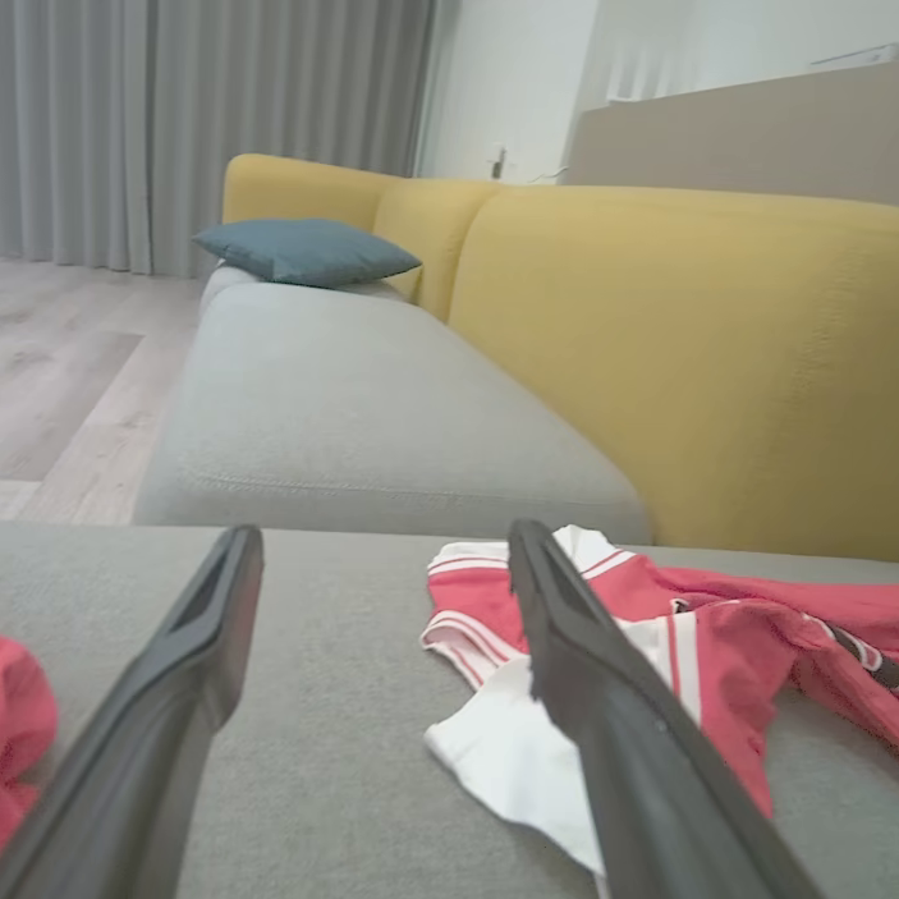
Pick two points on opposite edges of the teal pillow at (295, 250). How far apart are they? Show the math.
Actual size ≈ 64.5 cm
Endpoints: (195, 242), (420, 262)
Apparent size = sqrt((420 - 195)^2 + (262 - 242)^2) = 226 px
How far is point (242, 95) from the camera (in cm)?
316.8
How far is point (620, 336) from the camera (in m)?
0.871
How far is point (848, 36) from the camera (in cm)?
118.5
